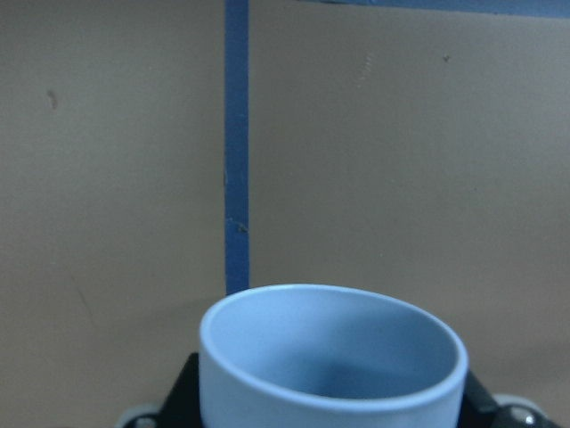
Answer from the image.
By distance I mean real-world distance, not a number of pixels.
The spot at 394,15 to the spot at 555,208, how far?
0.115 meters
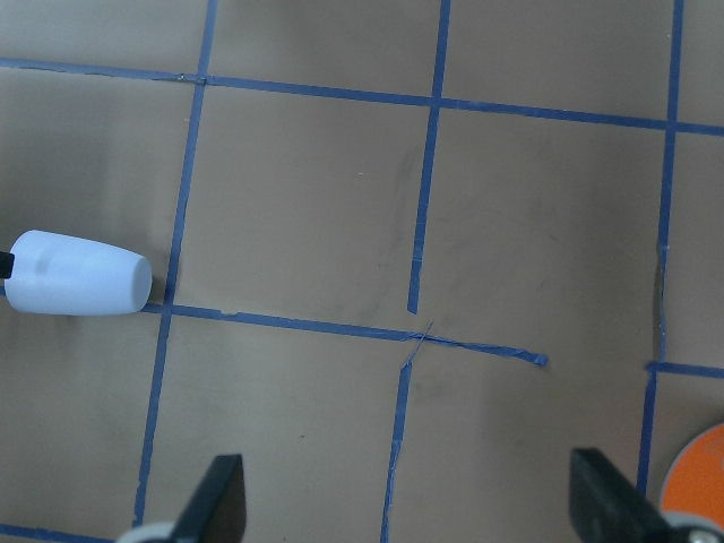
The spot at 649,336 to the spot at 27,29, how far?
0.709 meters
